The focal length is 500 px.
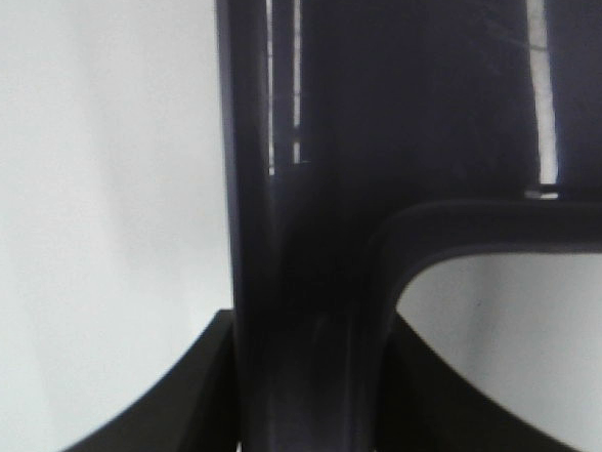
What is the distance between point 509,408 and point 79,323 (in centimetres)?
15.2

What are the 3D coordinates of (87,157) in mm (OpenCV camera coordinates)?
(-67, -22, 160)

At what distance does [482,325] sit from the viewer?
0.551ft

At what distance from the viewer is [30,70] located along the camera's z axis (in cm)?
15.3

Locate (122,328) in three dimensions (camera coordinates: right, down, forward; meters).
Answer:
(-0.063, 0.036, 0.179)

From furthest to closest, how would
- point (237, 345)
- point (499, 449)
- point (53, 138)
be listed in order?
1. point (53, 138)
2. point (237, 345)
3. point (499, 449)

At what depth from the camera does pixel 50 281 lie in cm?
17.6

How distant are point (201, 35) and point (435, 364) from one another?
11.1 cm

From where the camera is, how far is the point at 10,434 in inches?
7.79

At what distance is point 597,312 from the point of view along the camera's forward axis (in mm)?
163

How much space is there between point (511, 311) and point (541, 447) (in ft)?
0.352

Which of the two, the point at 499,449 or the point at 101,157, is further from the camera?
the point at 101,157

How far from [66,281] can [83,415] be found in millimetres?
54

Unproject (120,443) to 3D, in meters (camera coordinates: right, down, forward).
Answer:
(-0.024, 0.028, 0.067)

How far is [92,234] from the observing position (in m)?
0.169

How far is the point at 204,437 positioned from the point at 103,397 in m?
0.124

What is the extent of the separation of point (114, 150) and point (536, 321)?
14.6 cm

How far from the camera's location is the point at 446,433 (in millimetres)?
69

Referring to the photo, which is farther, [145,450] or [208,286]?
[208,286]

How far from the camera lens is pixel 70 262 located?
0.567 ft

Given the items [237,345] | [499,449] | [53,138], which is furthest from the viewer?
[53,138]

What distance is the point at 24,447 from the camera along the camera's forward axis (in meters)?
0.199

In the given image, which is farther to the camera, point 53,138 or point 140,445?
point 53,138
